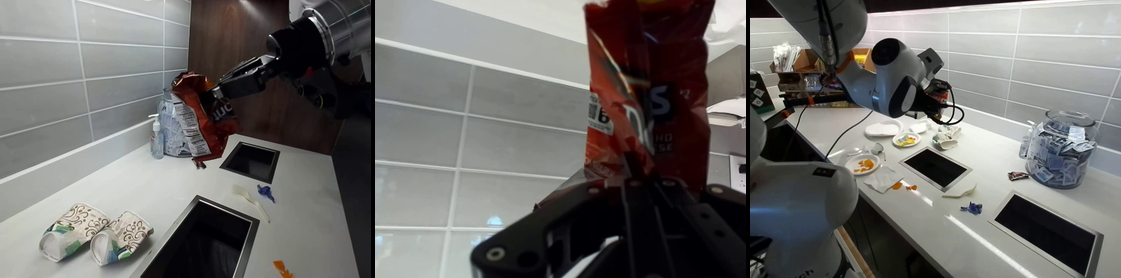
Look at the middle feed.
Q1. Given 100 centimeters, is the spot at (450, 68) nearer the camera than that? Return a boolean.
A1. True

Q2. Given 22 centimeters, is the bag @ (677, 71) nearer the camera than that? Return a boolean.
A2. True

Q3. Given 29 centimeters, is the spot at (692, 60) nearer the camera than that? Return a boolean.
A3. True

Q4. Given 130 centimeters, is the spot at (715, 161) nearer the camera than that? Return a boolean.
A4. True

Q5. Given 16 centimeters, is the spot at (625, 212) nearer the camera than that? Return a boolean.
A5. True

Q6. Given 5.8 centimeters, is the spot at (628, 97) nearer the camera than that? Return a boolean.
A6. False

